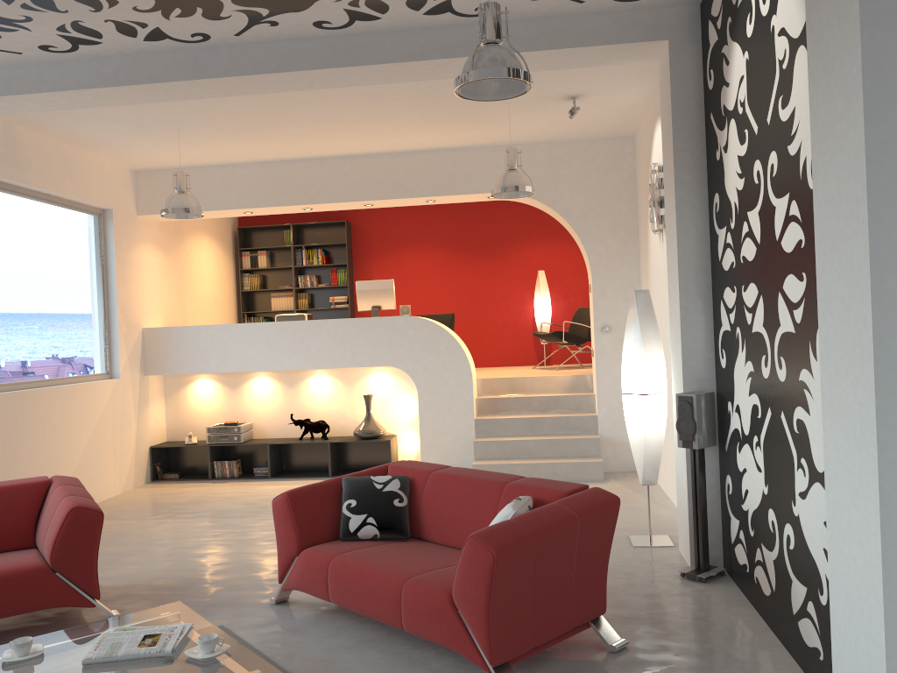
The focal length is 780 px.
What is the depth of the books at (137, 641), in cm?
323.2
